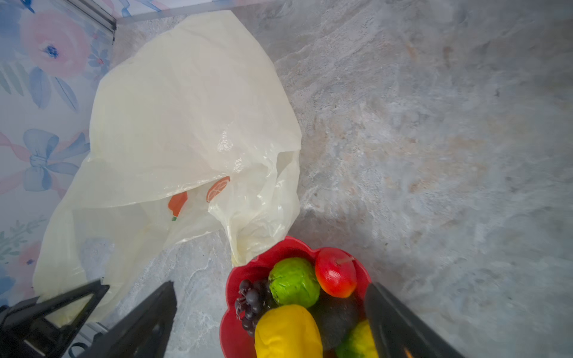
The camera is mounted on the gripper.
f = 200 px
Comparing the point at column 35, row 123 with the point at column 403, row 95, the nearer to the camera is the point at column 403, row 95.
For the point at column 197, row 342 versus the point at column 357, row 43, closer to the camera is the point at column 357, row 43.
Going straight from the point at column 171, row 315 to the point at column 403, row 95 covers 357 mm.
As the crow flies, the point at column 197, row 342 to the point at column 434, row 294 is 403 mm.
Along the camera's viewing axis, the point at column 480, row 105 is 262 mm out.
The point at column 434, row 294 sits 264 mm from the camera.
